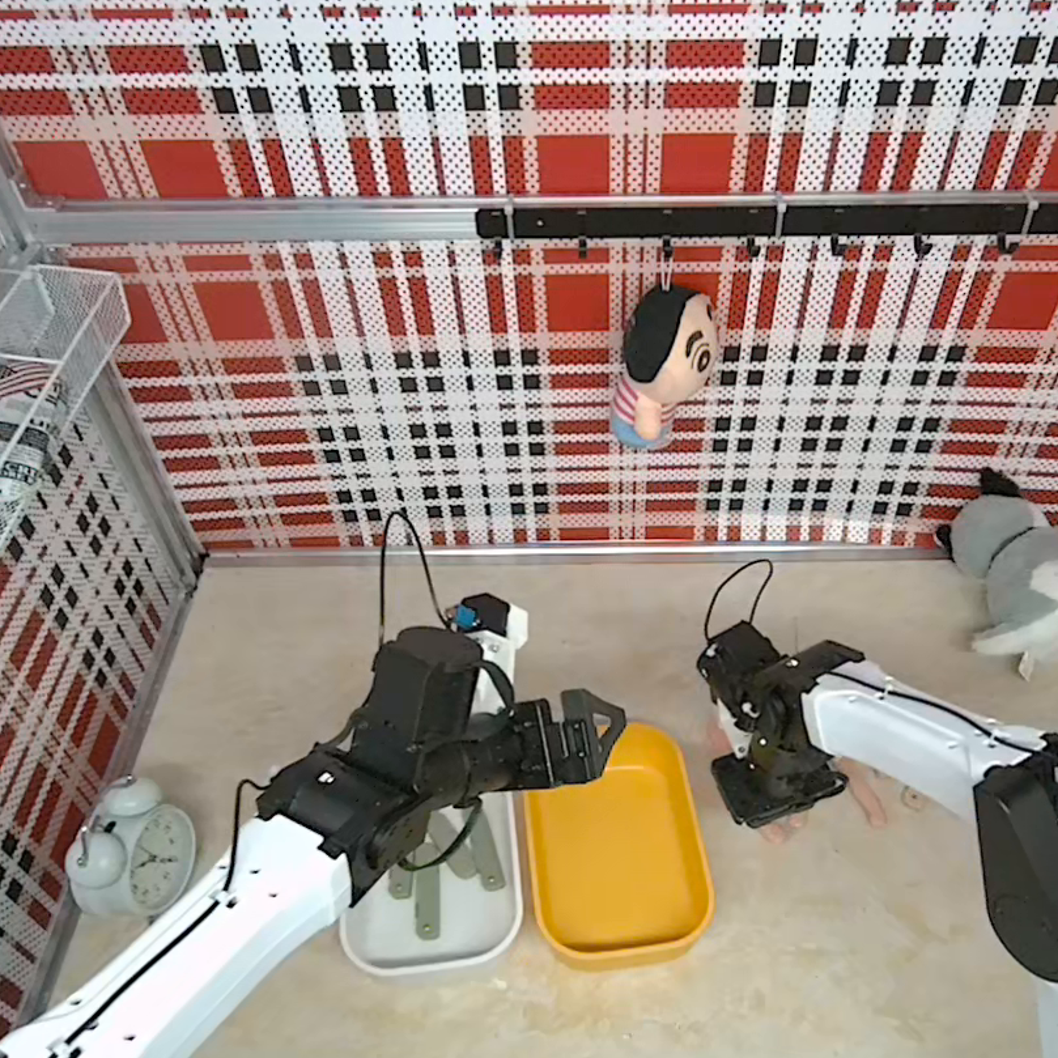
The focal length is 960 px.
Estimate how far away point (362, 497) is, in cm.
122.8
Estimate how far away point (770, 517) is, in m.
1.273
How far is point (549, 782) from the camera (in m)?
0.682
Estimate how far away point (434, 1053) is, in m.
0.850
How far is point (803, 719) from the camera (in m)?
0.715
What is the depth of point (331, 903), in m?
0.534
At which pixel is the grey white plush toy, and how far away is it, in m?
(1052, 594), 1.041 m
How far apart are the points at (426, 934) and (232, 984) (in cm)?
43.8
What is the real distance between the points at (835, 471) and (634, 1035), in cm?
72.0
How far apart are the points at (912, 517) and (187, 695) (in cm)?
92.4
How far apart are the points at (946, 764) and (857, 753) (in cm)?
9.6
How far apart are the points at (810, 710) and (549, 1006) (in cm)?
38.5
